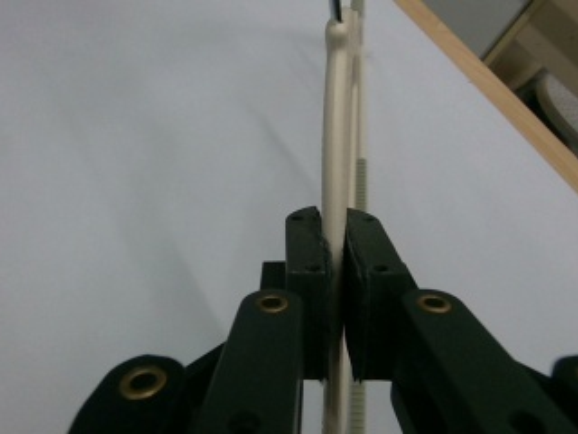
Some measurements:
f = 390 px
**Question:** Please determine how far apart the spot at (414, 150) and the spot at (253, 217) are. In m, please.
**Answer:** 0.135 m

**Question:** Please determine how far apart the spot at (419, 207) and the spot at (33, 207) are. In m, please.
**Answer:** 0.203 m

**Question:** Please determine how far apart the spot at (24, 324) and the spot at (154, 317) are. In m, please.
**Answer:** 0.044 m

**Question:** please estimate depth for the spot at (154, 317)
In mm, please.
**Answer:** 158 mm

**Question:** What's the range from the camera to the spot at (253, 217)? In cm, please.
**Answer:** 19.8 cm

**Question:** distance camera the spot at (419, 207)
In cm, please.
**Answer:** 24.1 cm

